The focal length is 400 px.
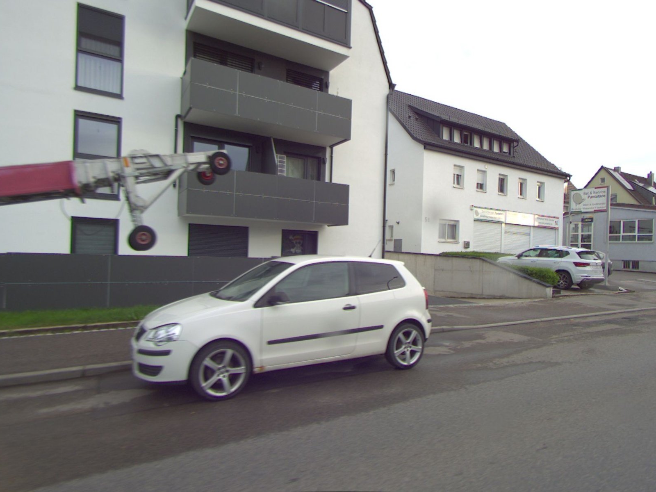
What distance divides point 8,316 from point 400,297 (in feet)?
22.5

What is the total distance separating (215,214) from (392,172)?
50.6 ft

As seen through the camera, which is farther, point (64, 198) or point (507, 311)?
point (507, 311)

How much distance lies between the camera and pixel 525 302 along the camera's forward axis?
11.4 metres

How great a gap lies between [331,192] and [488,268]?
6.78 m

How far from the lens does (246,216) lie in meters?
12.8

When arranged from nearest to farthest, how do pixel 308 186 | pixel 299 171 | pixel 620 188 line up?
pixel 308 186
pixel 299 171
pixel 620 188

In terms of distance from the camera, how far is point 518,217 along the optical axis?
27.8 meters

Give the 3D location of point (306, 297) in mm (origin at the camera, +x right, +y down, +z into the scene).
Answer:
(-255, 585, 4771)

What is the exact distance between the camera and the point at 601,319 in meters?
9.30

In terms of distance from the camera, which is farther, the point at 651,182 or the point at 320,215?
the point at 651,182

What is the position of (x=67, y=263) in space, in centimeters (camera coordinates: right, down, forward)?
(-507, 33, 813)

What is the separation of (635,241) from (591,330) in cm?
2863

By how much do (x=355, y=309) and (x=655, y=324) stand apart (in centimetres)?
749

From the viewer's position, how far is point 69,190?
13.1ft

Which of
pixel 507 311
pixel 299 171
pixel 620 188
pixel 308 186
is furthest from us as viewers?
pixel 620 188

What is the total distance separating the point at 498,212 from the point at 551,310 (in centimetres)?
1766

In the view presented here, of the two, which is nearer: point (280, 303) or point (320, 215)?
point (280, 303)

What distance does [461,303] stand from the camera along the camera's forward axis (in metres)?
11.1

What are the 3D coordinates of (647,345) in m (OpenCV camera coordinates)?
(5.43, 1.63, 6.61)

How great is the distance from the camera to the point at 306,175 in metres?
14.8

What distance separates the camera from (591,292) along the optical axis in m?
14.1

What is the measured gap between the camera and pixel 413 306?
5.50m
